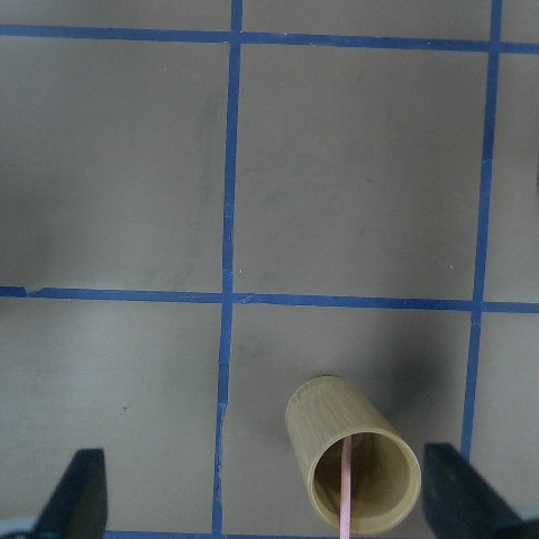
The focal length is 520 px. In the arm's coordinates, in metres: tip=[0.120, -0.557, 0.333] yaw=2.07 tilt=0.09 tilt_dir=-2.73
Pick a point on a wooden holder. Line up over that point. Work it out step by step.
Wooden holder: at (328, 410)
Where the gripper would land: (234, 323)
Error right in the picture ≈ 0.072 m
Error up in the picture ≈ -0.062 m
Picture right, in the arm's axes = (cos(yaw), sin(yaw)) = (cos(2.07), sin(2.07)) = (-0.479, 0.878)
Picture up, in the arm's axes = (-sin(yaw), cos(yaw)) = (-0.878, -0.479)
Move = error right × picture right + error up × picture up = 0.072 × (-0.479, 0.878) + (-0.062) × (-0.878, -0.479) = (0.020, 0.093) m
New position = tip + move = (0.120, -0.557) + (0.020, 0.093) = (0.140, -0.464) m
Distance to move = √(0.020² + 0.093²) = 0.095 m
Already lined up (within 0.02 m)? 0.095 ≥ 0.02, so no
